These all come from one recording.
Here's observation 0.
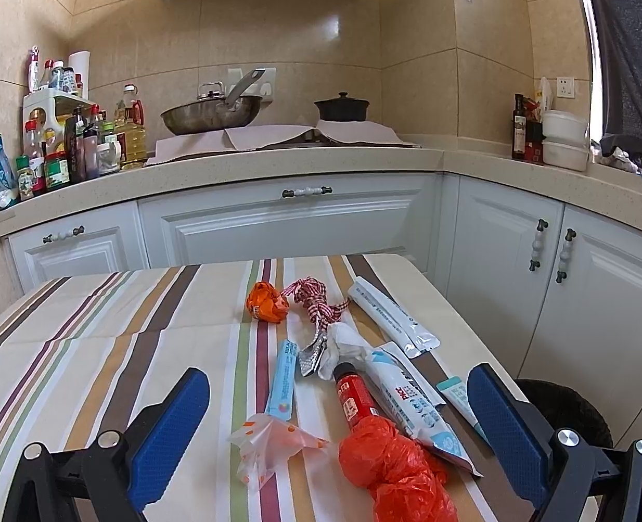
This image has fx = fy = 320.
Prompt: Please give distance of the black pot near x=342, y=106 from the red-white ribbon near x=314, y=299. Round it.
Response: Around 32 inches.

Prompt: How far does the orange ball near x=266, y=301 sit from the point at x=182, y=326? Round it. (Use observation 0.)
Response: They're about 4 inches apart.

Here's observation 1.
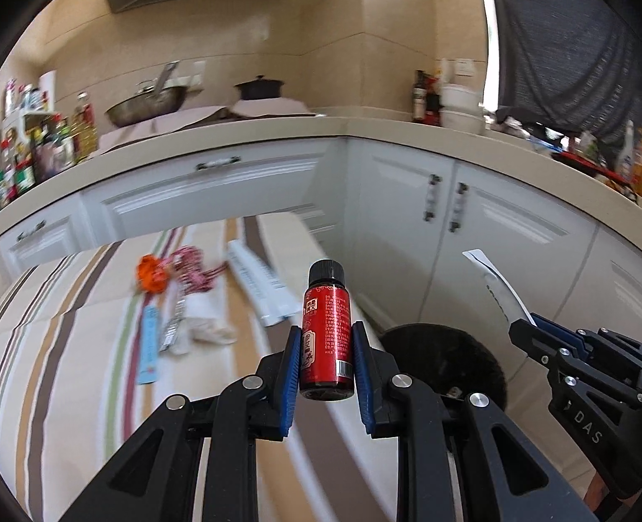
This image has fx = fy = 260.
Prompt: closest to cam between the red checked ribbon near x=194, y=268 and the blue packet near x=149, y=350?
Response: The blue packet, I think.

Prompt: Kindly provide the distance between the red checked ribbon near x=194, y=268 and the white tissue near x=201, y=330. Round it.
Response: They're about 4 inches apart.

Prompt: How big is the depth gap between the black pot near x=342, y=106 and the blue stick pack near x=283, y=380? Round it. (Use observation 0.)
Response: The black pot near x=342, y=106 is farther by 28 inches.

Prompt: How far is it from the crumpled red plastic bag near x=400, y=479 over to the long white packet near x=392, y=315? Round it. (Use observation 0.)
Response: The distance is about 8 inches.

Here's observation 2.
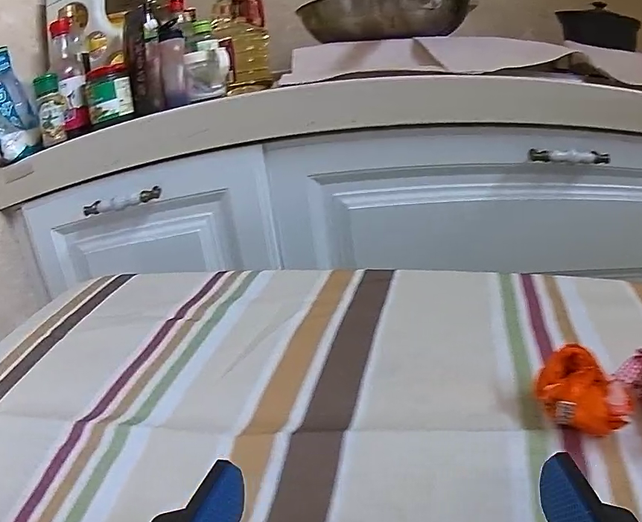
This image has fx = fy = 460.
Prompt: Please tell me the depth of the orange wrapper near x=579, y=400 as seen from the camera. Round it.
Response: Estimated at 8 inches.

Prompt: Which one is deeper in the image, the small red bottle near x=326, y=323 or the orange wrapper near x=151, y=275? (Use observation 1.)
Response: The orange wrapper is deeper.

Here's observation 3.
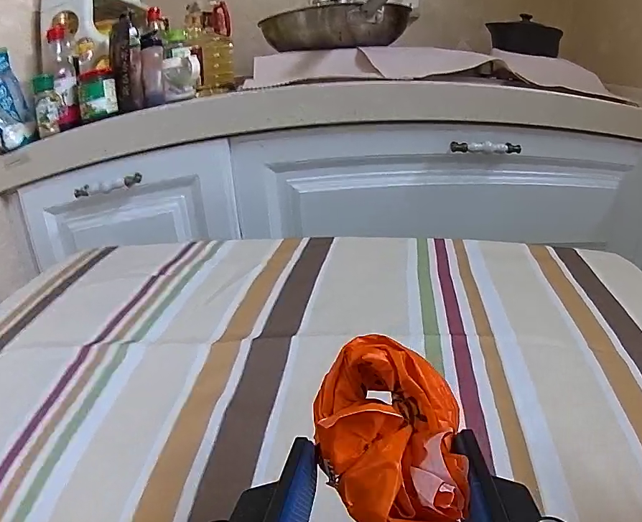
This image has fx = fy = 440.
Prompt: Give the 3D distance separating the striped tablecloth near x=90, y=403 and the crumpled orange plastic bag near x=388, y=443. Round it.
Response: Straight line: 10 inches.

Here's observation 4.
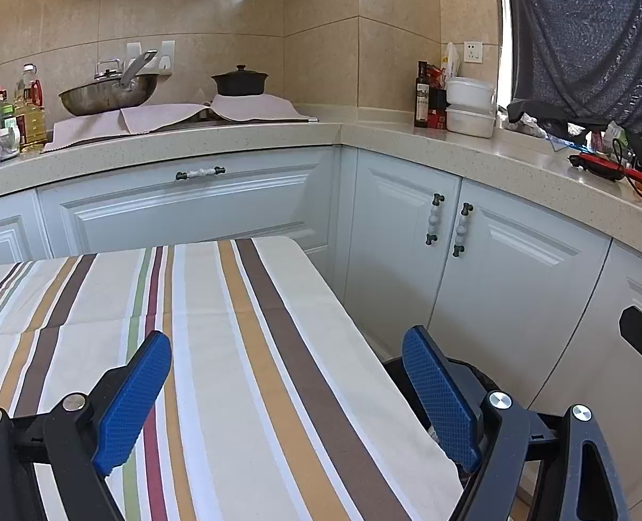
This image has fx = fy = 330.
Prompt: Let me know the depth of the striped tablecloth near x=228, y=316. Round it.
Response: I'd estimate 15 inches.

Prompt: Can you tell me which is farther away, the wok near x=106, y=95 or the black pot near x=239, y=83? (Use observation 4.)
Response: That's the black pot.

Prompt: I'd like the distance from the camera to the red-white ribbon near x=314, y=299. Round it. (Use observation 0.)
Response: Looks like 14 inches.

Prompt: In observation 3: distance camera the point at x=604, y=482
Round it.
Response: I'd estimate 7 inches.

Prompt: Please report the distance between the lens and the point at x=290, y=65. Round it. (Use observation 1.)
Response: I'd say 40 inches.

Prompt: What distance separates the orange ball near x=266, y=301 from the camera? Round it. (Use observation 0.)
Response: The orange ball near x=266, y=301 sits about 14 inches away.

